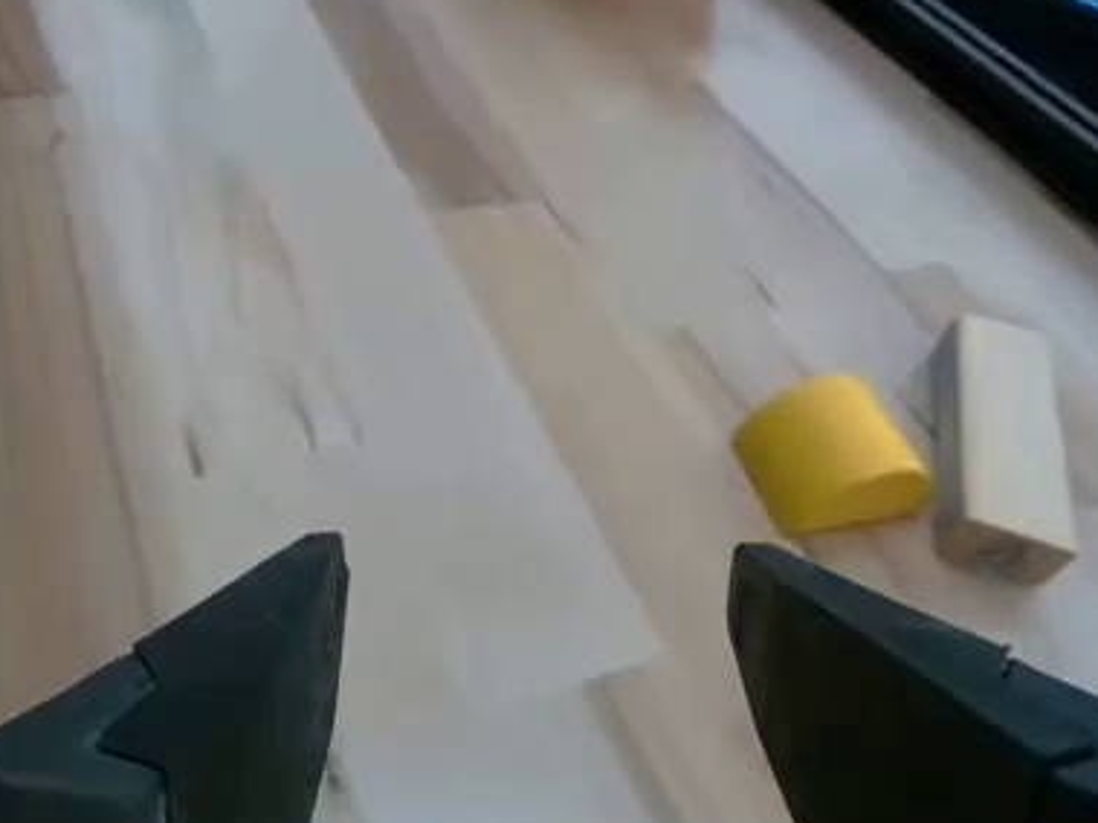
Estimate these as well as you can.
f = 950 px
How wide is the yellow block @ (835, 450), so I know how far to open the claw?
about 1.4 inches

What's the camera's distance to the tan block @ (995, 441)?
about 8.8 inches

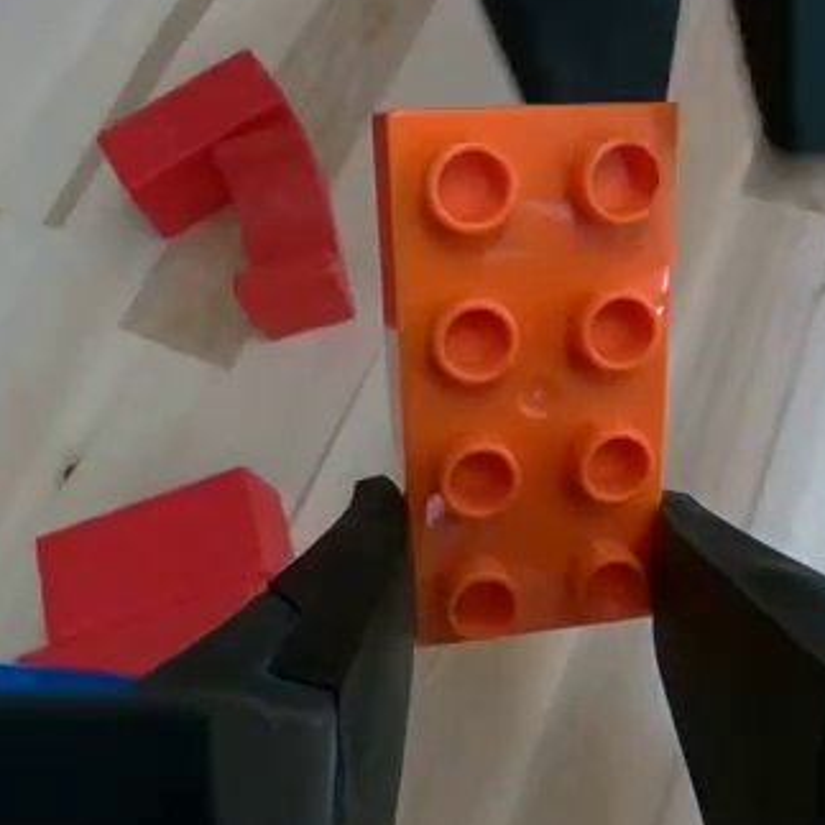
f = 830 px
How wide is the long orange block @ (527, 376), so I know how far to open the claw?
about 1.2 inches

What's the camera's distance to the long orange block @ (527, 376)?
about 3.7 inches

